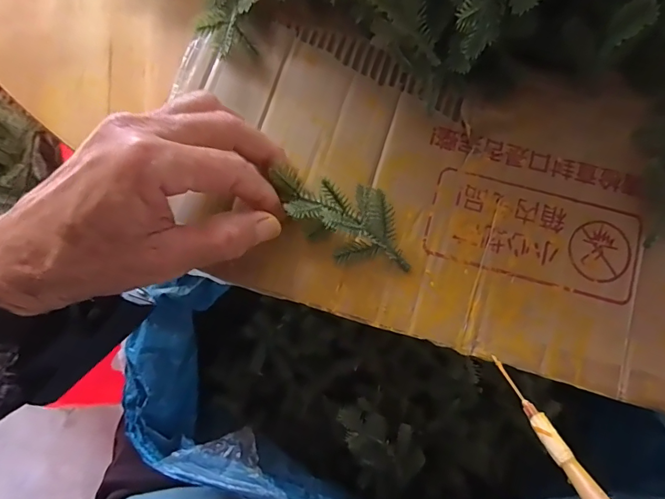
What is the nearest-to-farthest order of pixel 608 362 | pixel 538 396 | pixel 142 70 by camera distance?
pixel 608 362, pixel 142 70, pixel 538 396

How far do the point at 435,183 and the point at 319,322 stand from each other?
193 mm

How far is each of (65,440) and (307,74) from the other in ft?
3.414

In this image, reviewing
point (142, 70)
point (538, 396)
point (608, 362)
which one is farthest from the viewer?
point (538, 396)

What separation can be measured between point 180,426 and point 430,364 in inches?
8.60

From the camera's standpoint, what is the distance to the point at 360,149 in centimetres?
25.9

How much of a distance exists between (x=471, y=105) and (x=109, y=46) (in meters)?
0.241

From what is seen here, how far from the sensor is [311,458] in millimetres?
382

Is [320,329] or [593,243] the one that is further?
[320,329]

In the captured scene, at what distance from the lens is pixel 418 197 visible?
25.1cm

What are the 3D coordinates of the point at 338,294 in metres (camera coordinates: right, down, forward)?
(0.004, 0.026, 0.244)

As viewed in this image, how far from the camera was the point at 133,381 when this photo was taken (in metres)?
0.342

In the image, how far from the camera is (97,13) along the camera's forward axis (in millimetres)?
298

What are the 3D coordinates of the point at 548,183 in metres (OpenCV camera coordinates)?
(0.130, -0.040, 0.243)

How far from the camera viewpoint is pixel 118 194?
0.182 m

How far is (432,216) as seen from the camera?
248mm

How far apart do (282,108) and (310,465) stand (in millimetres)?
304

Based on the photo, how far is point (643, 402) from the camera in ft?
0.710

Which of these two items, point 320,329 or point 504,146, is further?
point 320,329

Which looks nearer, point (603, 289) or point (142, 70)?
point (603, 289)

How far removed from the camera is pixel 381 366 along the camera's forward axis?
1.277 ft

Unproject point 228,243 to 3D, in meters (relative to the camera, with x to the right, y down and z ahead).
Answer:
(-0.049, -0.003, 0.206)

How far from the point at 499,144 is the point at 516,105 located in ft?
0.092
